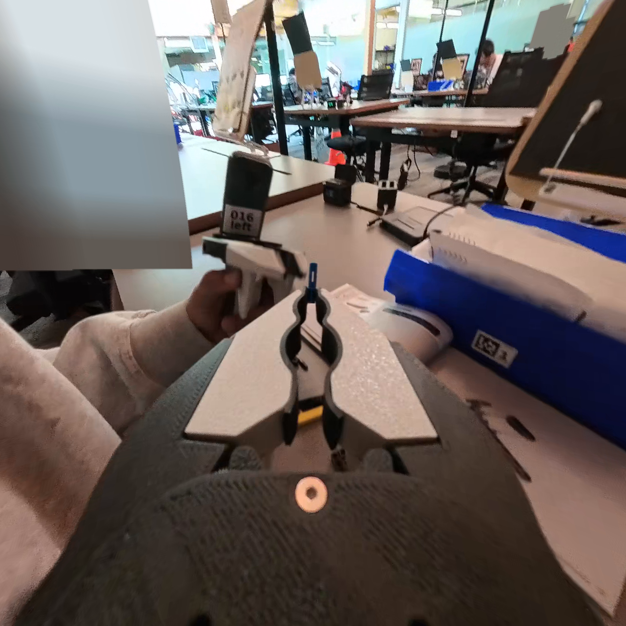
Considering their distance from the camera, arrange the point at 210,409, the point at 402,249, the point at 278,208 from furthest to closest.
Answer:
1. the point at 278,208
2. the point at 402,249
3. the point at 210,409

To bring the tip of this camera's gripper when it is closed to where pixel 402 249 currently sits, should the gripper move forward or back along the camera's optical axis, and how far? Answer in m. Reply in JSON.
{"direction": "forward", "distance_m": 0.374}

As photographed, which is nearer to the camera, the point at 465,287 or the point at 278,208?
the point at 465,287

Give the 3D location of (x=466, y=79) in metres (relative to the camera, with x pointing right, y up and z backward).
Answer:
(2.107, 3.215, -3.615)

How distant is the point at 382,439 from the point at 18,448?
8.79 inches

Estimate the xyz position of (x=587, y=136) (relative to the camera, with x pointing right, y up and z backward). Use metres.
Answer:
(0.323, 0.208, -0.309)

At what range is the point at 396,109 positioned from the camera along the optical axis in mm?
2420

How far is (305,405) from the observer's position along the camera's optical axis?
278 mm

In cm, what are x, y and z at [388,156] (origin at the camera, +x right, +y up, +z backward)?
(67.4, 139.9, -235.6)

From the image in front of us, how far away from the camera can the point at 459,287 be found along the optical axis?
0.278 m

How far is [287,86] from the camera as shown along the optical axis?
15.941 ft

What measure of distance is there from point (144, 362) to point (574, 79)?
598 millimetres

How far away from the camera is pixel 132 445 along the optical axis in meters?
0.062

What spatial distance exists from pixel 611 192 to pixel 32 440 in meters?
0.571

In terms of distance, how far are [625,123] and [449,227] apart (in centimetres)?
22.0

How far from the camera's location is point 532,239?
0.235 meters

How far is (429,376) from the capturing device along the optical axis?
0.264ft

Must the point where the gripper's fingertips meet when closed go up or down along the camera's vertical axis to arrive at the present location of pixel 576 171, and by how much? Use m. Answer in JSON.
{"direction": "up", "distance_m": 0.156}

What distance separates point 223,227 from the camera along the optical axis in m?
0.286

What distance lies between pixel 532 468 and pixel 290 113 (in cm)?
323.6

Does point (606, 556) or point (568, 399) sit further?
point (568, 399)

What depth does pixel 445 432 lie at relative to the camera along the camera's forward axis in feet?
0.213

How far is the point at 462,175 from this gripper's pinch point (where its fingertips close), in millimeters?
3007

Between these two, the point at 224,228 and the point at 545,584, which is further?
the point at 224,228

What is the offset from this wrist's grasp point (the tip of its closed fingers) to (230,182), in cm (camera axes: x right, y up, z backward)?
(-8.3, 11.6, -11.0)

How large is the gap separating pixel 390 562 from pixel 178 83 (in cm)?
644.2

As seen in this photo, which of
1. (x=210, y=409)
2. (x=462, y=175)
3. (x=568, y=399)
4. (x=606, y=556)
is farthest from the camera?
(x=462, y=175)
